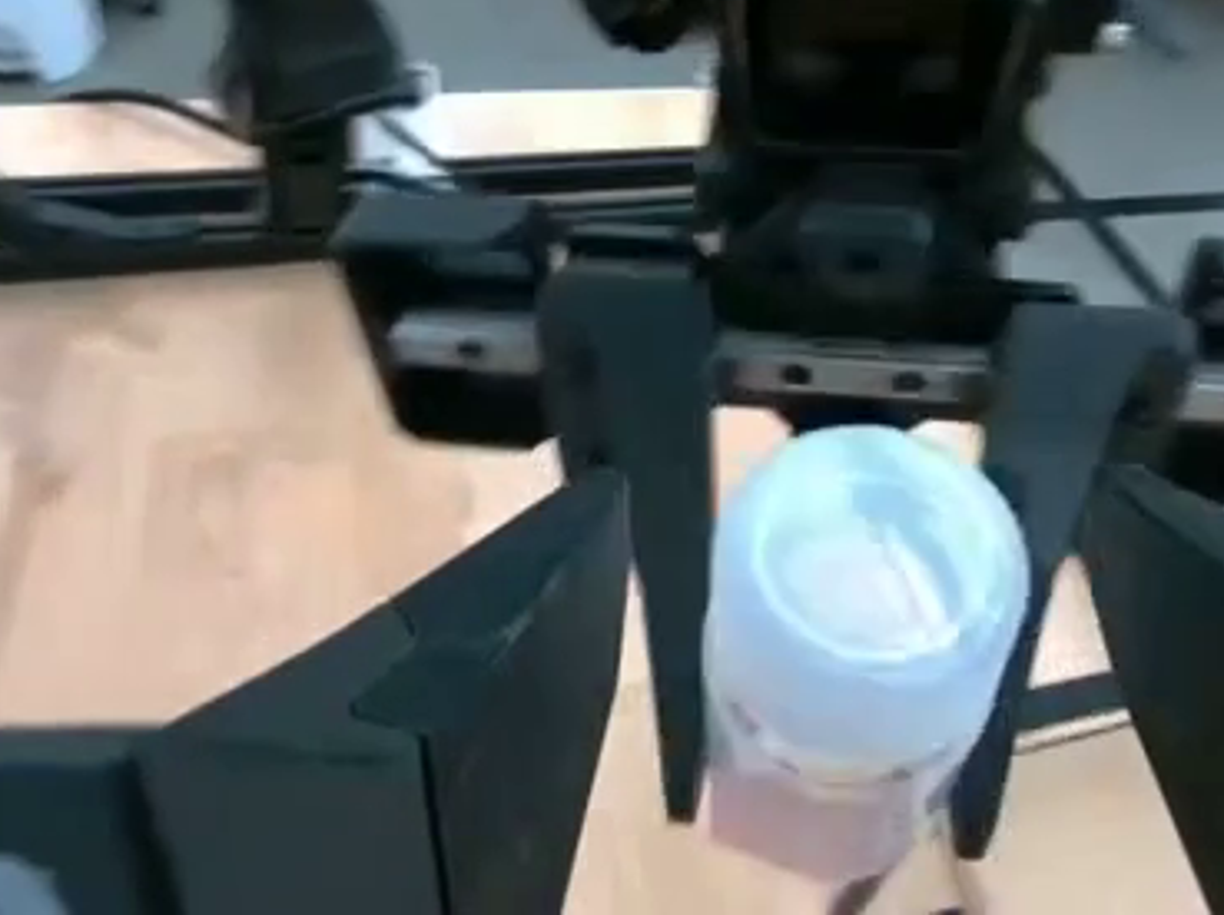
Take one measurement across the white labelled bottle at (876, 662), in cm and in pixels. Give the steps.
Physical size ≈ 3.0 cm
Edge pixels: (711, 605), (993, 702)
Size in the image = sqrt((993 - 711)^2 + (702 - 605)^2) = 298 px
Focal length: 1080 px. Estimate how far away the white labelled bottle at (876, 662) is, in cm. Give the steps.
Distance = focal length * physical size / size in the image = 1080 * 3.0 / 298 = 10.9 cm
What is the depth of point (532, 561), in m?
0.08
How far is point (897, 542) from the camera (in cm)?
10.6
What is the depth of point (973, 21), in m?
0.16
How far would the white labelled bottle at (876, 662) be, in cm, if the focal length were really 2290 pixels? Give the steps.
Distance = focal length * physical size / size in the image = 2290 * 3.0 / 298 = 23.1 cm
